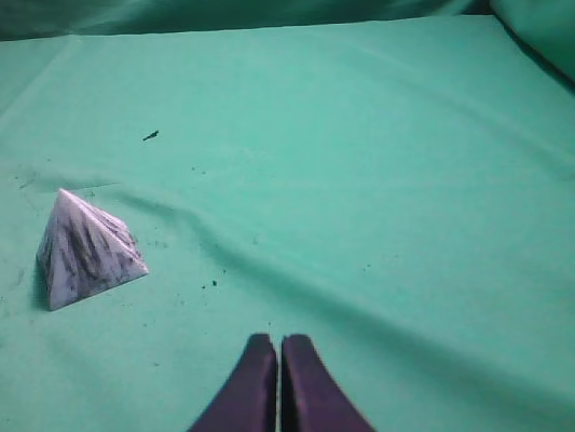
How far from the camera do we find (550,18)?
0.500 metres

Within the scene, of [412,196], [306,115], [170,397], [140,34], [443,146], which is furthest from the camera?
[140,34]

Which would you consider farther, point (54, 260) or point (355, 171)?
point (355, 171)

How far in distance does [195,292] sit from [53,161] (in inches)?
8.02

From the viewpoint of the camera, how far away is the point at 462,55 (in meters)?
0.542

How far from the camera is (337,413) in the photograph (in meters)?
0.083

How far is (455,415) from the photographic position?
0.815ft

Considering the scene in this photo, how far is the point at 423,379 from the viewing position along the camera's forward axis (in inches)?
10.34

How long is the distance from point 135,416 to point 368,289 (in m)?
0.142

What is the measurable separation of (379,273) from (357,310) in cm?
3.2

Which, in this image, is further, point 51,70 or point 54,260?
point 51,70

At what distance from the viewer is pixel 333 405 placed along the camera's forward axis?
0.279 feet

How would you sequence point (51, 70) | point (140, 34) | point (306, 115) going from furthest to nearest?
point (140, 34) → point (51, 70) → point (306, 115)

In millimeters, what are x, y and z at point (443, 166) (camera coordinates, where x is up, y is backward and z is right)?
(37, -399, 117)

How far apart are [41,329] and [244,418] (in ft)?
0.844

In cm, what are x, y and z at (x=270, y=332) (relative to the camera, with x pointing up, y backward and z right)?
(-6.3, -28.8, -0.9)

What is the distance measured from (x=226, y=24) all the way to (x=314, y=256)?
0.439 meters

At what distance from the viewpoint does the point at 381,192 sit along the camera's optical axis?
378mm

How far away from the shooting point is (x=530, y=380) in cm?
26.0

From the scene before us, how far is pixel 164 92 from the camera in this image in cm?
52.1

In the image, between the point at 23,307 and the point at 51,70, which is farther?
the point at 51,70

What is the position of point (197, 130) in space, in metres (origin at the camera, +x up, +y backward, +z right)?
(0.075, -0.459, -0.078)

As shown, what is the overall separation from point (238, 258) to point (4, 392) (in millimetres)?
144
